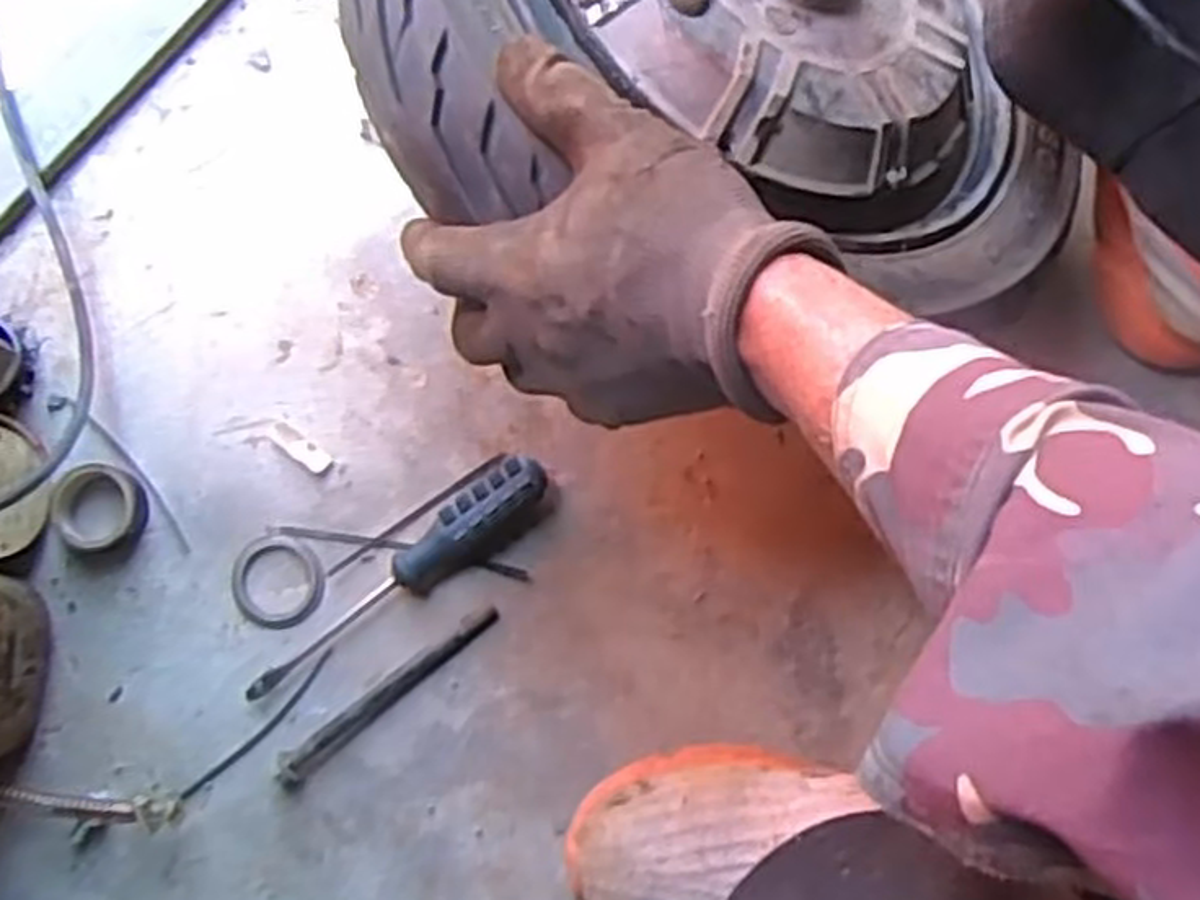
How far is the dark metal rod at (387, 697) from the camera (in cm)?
60.9
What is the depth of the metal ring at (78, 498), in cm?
61.9
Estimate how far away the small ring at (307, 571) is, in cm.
62.4
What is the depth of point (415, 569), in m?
0.59
